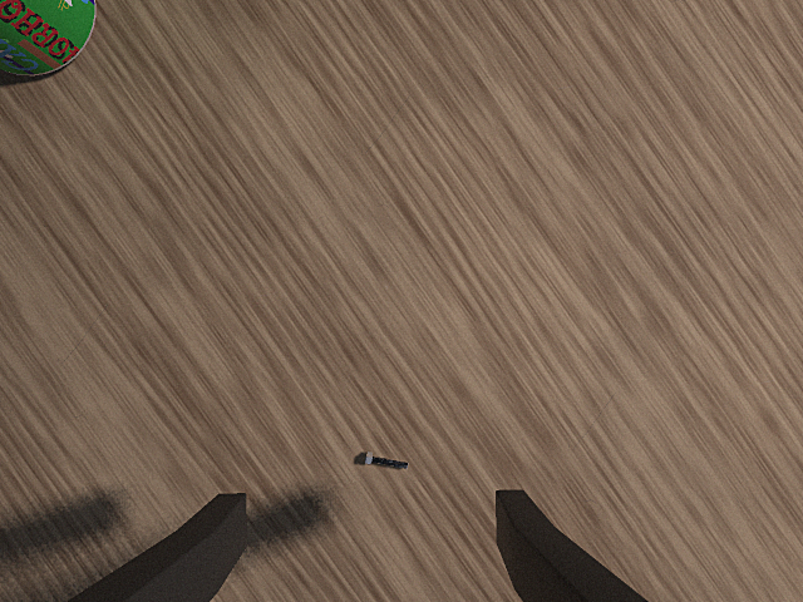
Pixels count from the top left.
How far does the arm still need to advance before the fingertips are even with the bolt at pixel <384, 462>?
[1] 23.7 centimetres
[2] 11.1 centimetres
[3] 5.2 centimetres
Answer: 3
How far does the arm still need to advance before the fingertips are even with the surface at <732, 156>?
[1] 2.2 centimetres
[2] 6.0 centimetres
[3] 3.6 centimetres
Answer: 2
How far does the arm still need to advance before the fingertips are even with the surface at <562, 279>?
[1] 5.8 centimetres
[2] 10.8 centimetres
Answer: 1
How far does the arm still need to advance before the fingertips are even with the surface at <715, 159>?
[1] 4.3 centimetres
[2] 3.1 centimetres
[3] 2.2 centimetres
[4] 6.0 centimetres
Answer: 4
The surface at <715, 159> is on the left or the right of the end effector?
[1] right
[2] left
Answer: 1
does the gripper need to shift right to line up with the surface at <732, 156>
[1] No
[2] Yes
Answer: 2
